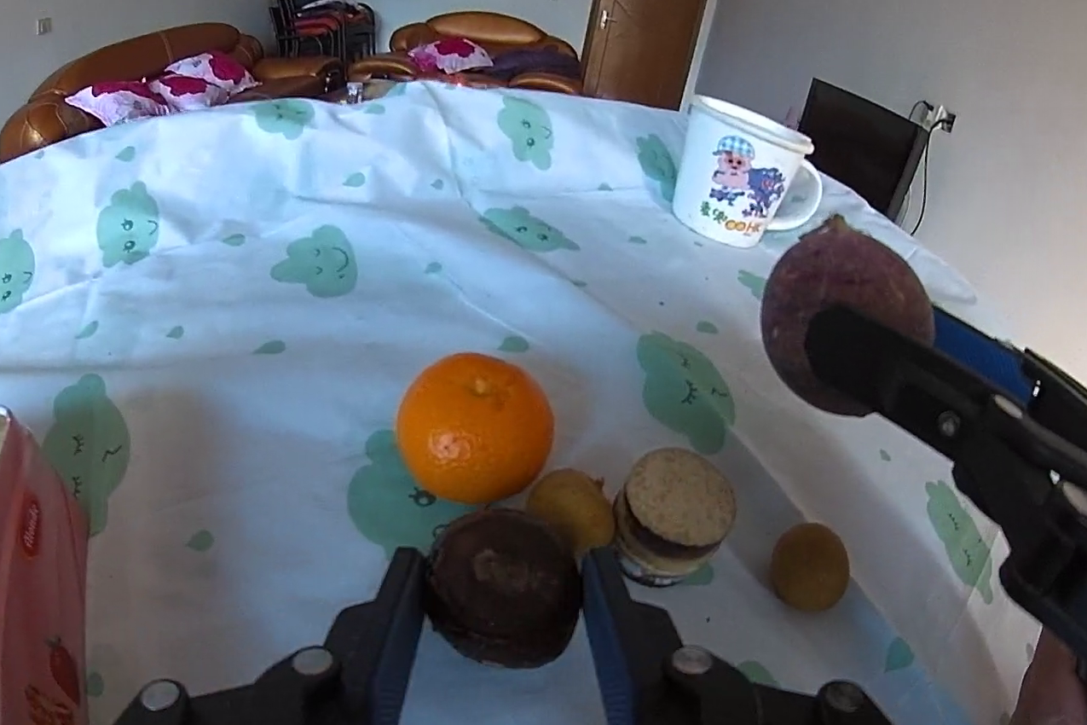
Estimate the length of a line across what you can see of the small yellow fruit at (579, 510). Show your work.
Actual size ≈ 2.6 cm
Endpoints: (541, 476), (612, 539)
Size in pixels = √((612 − 541)² + (539 − 476)²) = 95 px
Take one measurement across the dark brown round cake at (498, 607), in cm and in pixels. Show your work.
Actual size ≈ 3.6 cm
Endpoints: (486, 662), (521, 510)
Size in pixels = √((521 − 486)² + (662 − 510)²) = 156 px
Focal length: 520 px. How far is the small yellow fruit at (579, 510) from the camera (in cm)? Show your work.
Distance = focal length × actual size / size in pixels = 520 × 2.6 / 95 = 14.2 cm
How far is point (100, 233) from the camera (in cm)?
22.5
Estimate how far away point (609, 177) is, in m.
0.365
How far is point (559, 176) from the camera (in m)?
0.352
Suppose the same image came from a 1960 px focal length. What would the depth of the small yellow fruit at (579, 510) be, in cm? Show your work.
Distance = focal length × actual size / size in pixels = 1960 × 2.6 / 95 = 53.6 cm
